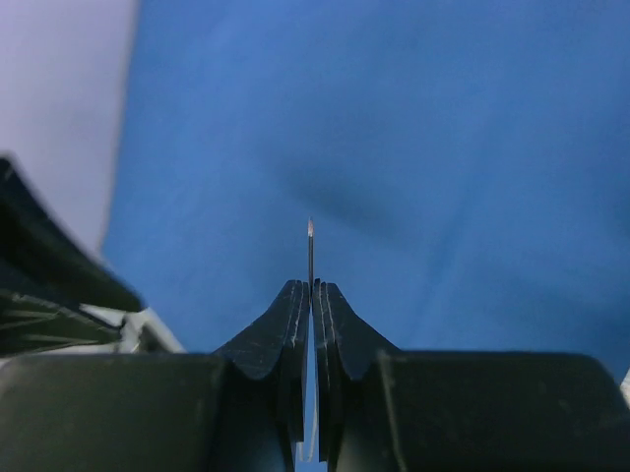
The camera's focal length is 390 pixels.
Query: Checking: how far is the spot at (57, 380) from my camera right now?
Result: 32 millimetres
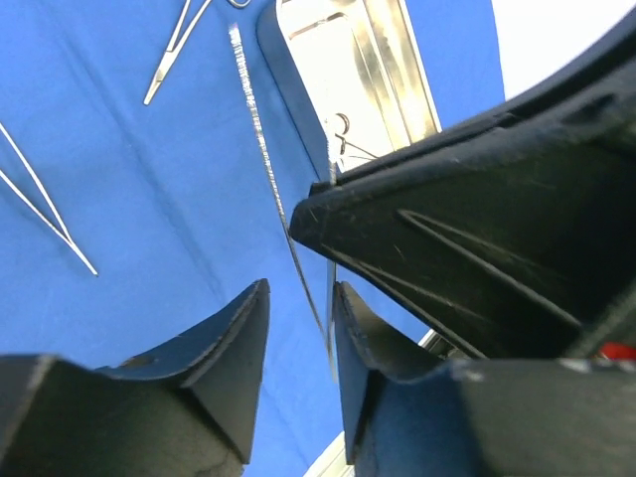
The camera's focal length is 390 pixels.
Query: Checking: how far is the spot at (59, 152) from my camera right now?
Options: 126 millimetres | 251 millimetres
Result: 251 millimetres
